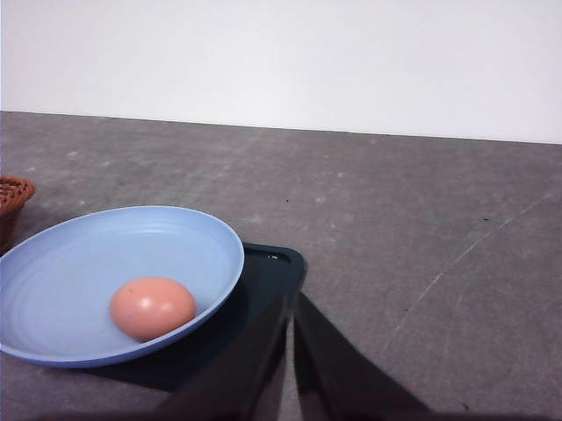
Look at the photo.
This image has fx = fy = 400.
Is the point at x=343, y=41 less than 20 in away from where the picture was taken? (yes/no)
No
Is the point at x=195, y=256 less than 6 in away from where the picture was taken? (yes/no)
No
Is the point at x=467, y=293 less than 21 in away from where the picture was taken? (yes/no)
Yes
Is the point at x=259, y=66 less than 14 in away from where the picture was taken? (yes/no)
No
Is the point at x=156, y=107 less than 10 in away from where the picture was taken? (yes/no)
No
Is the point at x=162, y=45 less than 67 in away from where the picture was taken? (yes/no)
Yes
